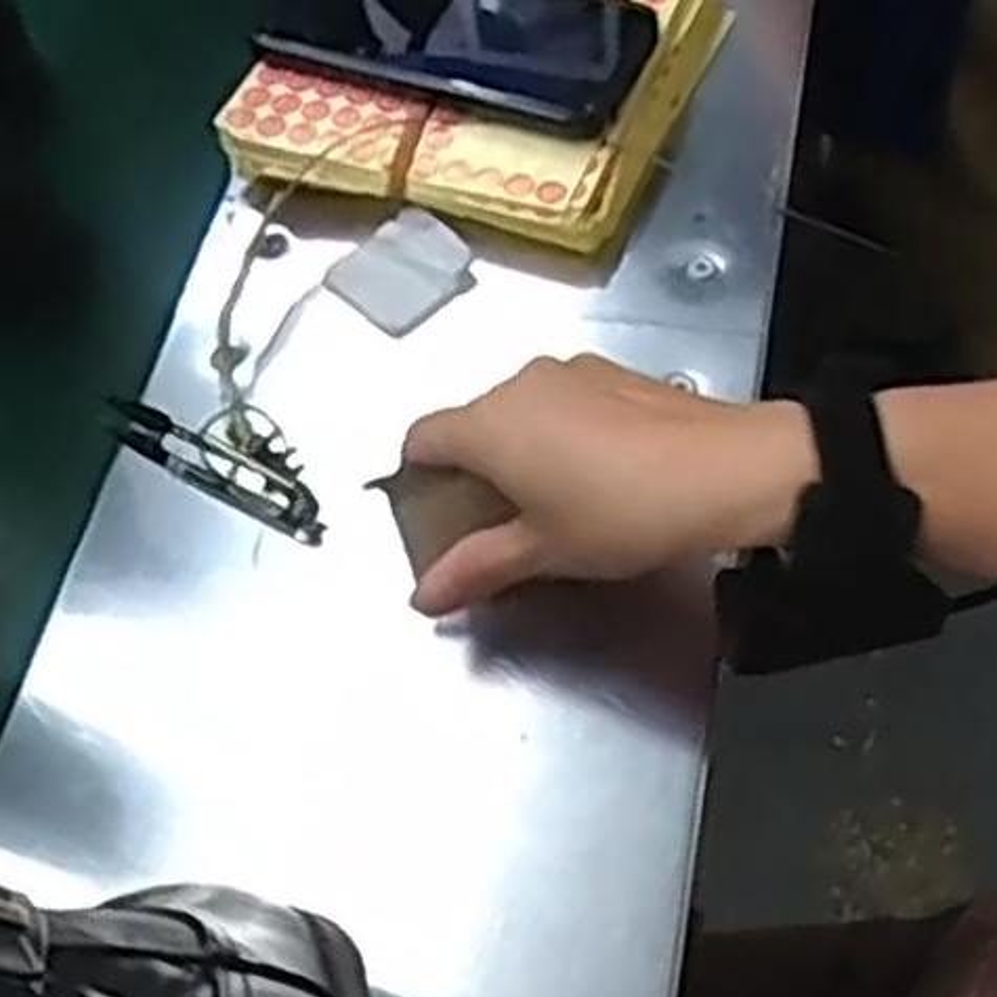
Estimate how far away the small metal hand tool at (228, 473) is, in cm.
52.8
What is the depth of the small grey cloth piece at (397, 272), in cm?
57.6
